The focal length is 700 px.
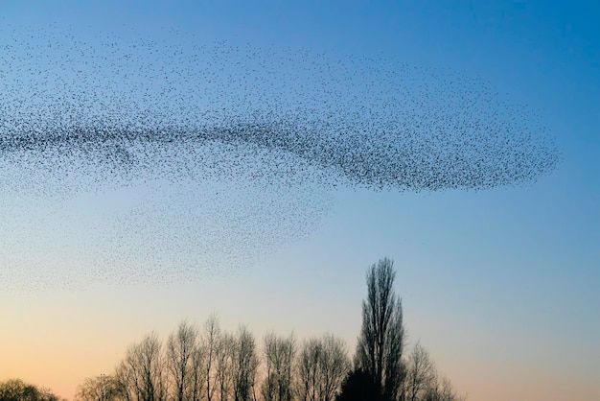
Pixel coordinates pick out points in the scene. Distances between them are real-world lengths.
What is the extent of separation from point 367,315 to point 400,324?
10.8ft

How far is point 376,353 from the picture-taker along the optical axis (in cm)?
6694

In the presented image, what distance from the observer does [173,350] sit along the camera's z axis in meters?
77.6

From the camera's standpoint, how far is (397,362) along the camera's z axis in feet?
220

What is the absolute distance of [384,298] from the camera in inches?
2731

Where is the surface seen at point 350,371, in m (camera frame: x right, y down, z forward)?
(4.27, 14.53, 59.66)

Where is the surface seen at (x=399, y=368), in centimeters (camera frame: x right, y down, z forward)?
(955, 1619, 6762)

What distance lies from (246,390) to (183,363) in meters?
7.89

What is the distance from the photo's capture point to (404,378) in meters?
76.6

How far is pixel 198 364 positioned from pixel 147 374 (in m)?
5.90

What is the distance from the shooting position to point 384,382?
215 ft

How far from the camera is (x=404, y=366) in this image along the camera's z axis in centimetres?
7588

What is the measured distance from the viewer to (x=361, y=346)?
67750 mm

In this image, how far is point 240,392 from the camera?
78312 millimetres

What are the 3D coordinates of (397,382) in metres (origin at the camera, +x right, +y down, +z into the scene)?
(9.39, 17.53, 67.81)
